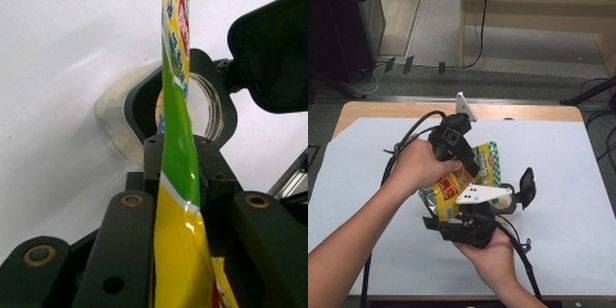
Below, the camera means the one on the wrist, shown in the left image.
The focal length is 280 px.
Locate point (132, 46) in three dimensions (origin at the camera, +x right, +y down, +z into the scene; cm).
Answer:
(-1.9, -9.7, 25.2)

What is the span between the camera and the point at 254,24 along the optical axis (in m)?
0.172

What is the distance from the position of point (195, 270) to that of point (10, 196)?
0.627 ft

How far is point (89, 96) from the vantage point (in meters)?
0.238

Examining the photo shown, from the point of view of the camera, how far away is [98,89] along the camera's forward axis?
0.793 ft

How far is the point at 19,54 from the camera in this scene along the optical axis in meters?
0.209

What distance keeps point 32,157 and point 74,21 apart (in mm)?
116

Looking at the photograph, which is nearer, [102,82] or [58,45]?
[58,45]

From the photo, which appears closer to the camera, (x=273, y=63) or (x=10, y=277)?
(x=10, y=277)

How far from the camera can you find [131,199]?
0.257ft

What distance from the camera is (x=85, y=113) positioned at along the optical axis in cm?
23.8

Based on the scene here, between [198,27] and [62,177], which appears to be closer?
[62,177]

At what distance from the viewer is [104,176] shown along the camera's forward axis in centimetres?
25.3

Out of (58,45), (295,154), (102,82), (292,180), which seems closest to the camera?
(58,45)

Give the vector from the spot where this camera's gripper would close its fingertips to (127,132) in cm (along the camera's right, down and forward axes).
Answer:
(-2.6, -1.7, 8.2)

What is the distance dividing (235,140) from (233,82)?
0.431 ft

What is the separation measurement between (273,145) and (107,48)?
0.795 ft

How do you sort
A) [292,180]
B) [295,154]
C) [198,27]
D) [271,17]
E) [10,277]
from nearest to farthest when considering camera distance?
1. [10,277]
2. [271,17]
3. [198,27]
4. [295,154]
5. [292,180]

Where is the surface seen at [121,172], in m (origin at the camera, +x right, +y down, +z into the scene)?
(-0.031, 0.017, 0.261)

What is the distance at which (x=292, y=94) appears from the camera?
0.608 feet

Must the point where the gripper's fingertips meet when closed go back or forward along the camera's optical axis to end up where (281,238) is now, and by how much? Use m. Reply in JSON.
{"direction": "back", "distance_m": 0.050}

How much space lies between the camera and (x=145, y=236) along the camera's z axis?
64mm

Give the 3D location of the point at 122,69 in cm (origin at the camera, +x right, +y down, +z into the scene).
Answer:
(-2.8, -7.6, 25.0)

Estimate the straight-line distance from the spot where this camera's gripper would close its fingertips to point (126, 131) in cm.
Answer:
8.6

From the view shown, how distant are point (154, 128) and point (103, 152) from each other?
0.280 ft

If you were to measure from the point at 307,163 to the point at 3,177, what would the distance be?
156.4 centimetres

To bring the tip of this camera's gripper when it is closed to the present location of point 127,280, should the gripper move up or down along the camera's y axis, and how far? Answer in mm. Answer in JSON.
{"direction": "down", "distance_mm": 22}
